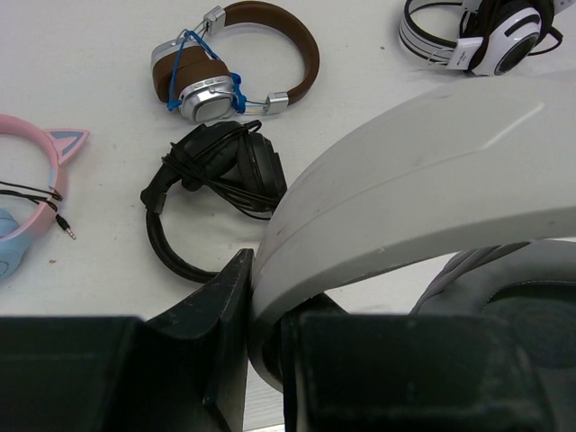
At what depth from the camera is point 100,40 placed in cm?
46.8

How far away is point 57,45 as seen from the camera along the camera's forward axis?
0.46 m

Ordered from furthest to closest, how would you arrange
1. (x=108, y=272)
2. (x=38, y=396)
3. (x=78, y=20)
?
(x=78, y=20) → (x=108, y=272) → (x=38, y=396)

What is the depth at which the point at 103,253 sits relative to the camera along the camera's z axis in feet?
1.33

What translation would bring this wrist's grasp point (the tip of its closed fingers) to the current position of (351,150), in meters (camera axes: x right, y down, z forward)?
(0.021, -0.032, -0.069)

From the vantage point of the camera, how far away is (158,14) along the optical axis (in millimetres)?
489

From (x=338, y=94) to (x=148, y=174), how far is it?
0.28 m

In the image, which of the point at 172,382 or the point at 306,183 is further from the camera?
the point at 306,183

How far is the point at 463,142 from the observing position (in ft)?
0.20

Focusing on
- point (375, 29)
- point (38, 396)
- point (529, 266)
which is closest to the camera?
point (38, 396)

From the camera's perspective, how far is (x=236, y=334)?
92 millimetres

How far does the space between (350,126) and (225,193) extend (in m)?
0.21

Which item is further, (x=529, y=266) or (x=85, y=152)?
(x=85, y=152)

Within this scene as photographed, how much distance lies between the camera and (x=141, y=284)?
0.40 m

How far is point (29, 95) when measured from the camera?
437 millimetres

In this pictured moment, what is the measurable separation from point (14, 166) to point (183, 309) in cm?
44.5

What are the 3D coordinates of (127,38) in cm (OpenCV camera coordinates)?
(-20.9, -24.6, 47.4)

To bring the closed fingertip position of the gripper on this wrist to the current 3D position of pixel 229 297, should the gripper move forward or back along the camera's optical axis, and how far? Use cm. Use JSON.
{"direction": "back", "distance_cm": 5.6}

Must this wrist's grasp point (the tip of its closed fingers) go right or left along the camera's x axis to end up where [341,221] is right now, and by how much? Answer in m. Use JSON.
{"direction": "right", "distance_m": 0.017}

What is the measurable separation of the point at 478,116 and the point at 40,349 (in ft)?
0.23

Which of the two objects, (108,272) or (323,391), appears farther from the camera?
(108,272)

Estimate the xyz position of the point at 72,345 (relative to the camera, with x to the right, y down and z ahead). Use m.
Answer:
(-0.020, 0.012, 0.033)

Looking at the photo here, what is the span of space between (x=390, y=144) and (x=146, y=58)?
0.49 metres

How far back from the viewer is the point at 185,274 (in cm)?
37.7

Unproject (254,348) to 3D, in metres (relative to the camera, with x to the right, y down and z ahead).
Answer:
(-0.008, 0.037, 0.101)

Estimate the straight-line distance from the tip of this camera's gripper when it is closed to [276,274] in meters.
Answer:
0.07

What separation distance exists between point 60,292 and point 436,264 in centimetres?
45.2
